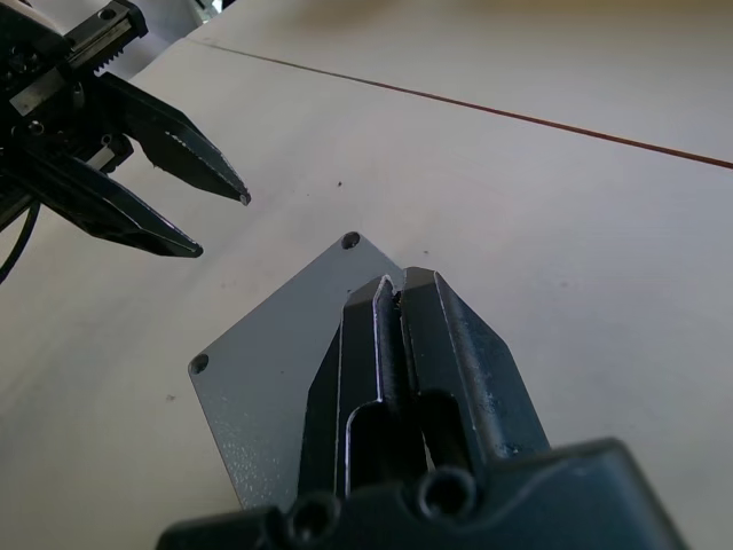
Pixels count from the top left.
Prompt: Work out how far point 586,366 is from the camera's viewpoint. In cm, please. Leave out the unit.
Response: 15.5

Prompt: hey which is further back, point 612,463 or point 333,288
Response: point 333,288

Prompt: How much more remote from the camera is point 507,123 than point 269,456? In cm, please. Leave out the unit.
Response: 15.0

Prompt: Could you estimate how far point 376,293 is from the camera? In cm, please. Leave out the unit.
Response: 9.1

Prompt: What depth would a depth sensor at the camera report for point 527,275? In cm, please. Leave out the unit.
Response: 18.4

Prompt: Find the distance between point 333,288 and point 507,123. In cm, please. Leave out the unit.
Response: 17.4

